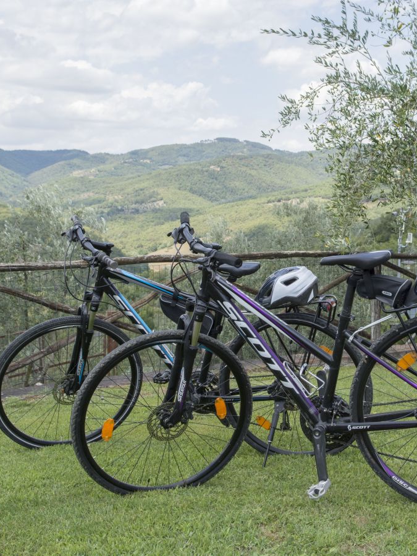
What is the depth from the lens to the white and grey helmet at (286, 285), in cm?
367.8
